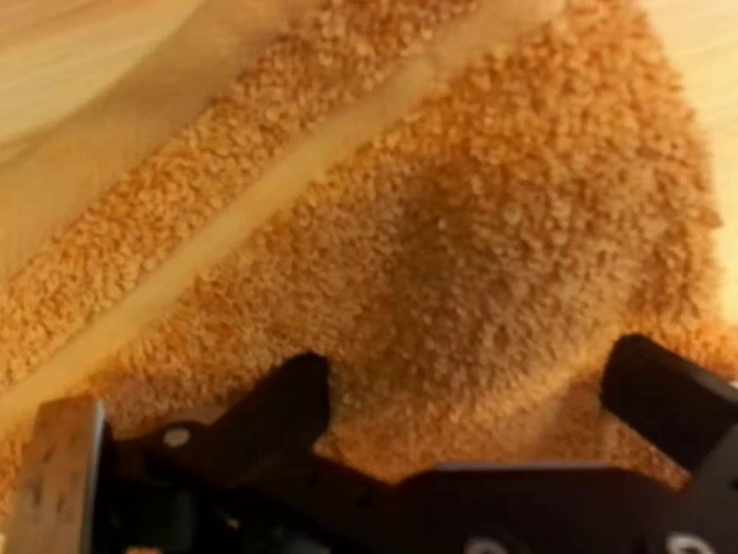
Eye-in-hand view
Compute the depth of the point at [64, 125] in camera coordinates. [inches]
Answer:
4.6 inches
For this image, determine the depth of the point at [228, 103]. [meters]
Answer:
0.117 meters
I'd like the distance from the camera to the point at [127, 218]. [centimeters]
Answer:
12.2 centimeters
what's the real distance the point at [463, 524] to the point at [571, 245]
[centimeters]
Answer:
7.2 centimeters
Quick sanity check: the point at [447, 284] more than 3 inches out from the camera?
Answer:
yep
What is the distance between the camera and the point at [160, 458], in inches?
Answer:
3.9 inches
